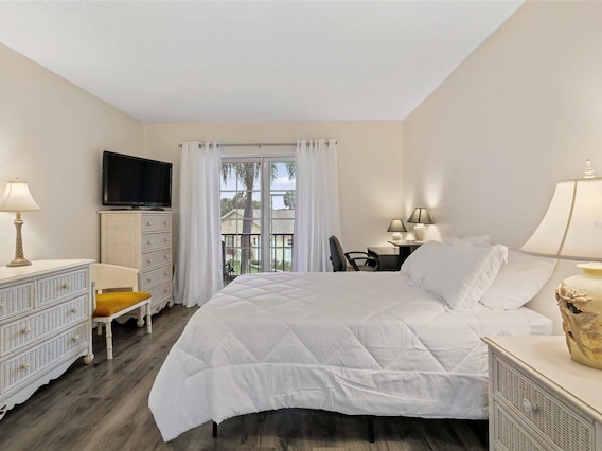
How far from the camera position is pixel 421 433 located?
167cm

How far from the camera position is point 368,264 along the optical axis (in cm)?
400

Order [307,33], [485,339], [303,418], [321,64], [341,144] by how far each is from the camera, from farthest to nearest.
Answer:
[341,144]
[321,64]
[307,33]
[303,418]
[485,339]

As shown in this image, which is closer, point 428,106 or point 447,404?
point 447,404

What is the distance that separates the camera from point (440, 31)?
2193 mm

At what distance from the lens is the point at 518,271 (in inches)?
68.5

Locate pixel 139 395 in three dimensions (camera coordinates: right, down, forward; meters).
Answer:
(-1.11, 1.17, 2.01)

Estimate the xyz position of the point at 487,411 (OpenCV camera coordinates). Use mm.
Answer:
(953, 956, 1564)

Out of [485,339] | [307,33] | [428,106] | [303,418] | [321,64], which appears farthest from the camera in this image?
[428,106]

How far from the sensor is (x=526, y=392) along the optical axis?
45.1 inches

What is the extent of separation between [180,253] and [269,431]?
3.02 meters

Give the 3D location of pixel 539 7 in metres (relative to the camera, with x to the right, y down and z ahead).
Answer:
(1.41, -1.28, 1.80)

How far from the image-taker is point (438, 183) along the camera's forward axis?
3.17 metres

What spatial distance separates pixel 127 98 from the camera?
10.9 feet

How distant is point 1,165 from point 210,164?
2213 millimetres

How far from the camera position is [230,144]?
167 inches

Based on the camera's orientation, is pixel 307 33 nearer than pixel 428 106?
Yes

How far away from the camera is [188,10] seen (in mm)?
1892

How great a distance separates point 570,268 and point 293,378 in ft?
5.12

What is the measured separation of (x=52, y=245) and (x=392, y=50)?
11.3ft

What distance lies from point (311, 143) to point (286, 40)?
1906 mm

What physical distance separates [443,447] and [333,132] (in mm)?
3641
